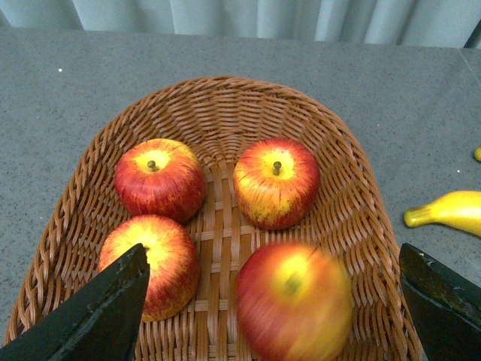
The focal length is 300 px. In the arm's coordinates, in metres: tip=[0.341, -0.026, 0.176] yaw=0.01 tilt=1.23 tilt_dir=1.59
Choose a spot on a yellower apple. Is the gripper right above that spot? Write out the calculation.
Yellower apple: at (276, 180)
Going straight down, the gripper lands at: (254, 320)
Gap right in the image ≈ 0.017 m
Gap up in the image ≈ 0.099 m
Image right, in the arm's axes = (cos(yaw), sin(yaw)) = (cos(0.01), sin(0.01)) = (1.000, 0.010)
Image up, in the arm's axes = (-sin(yaw), cos(yaw)) = (-0.010, 1.000)
Move = gap right * image right + gap up * image up = 0.017 * (1.000, 0.010) + 0.099 * (-0.010, 1.000) = (0.016, 0.099) m
Target = tip + move = (0.341, -0.026) + (0.016, 0.099) = (0.357, 0.073) m
Length of the move = sqrt(0.016^2 + 0.099^2) = 0.100 m
Lined up (within 0.02 m)? 0.100 >= 0.02, so no
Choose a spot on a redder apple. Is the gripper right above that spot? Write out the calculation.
Redder apple: at (293, 289)
Going straight down, the gripper lands at: (254, 320)
Gap right in the image ≈ 0.021 m
Gap up in the image ≈ 0.014 m
Image right, in the arm's axes = (cos(yaw), sin(yaw)) = (cos(0.01), sin(0.01)) = (1.000, 0.010)
Image up, in the arm's axes = (-sin(yaw), cos(yaw)) = (-0.010, 1.000)
Move = gap right * image right + gap up * image up = 0.021 * (1.000, 0.010) + 0.014 * (-0.010, 1.000) = (0.021, 0.014) m
Target = tip + move = (0.341, -0.026) + (0.021, 0.014) = (0.362, -0.012) m
Length of the move = sqrt(0.021^2 + 0.014^2) = 0.025 m
Lined up (within 0.02 m)? 0.025 >= 0.02, so no
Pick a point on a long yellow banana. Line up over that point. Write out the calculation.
Long yellow banana: at (456, 210)
Going straight down, the gripper lands at: (254, 320)
Gap right in the image ≈ 0.185 m
Gap up in the image ≈ 0.108 m
Image right, in the arm's axes = (cos(yaw), sin(yaw)) = (cos(0.01), sin(0.01)) = (1.000, 0.010)
Image up, in the arm's axes = (-sin(yaw), cos(yaw)) = (-0.010, 1.000)
Move = gap right * image right + gap up * image up = 0.185 * (1.000, 0.010) + 0.108 * (-0.010, 1.000) = (0.184, 0.110) m
Target = tip + move = (0.341, -0.026) + (0.184, 0.110) = (0.525, 0.084) m
Length of the move = sqrt(0.184^2 + 0.110^2) = 0.214 m
Lined up before the move (within 0.02 m)? 0.214 >= 0.02, so no
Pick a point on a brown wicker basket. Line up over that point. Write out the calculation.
Brown wicker basket: at (219, 114)
Going straight down, the gripper lands at: (254, 320)
Gap right in the image ≈ -0.033 m
Gap up in the image ≈ 0.217 m
Image right, in the arm's axes = (cos(yaw), sin(yaw)) = (cos(0.01), sin(0.01)) = (1.000, 0.010)
Image up, in the arm's axes = (-sin(yaw), cos(yaw)) = (-0.010, 1.000)
Move = gap right * image right + gap up * image up = -0.033 * (1.000, 0.010) + 0.217 * (-0.010, 1.000) = (-0.035, 0.217) m
Target = tip + move = (0.341, -0.026) + (-0.035, 0.217) = (0.306, 0.191) m
Length of the move = sqrt((-0.035)^2 + 0.217^2) = 0.220 m
Lined up before the move (within 0.02 m)? 0.220 >= 0.02, so no
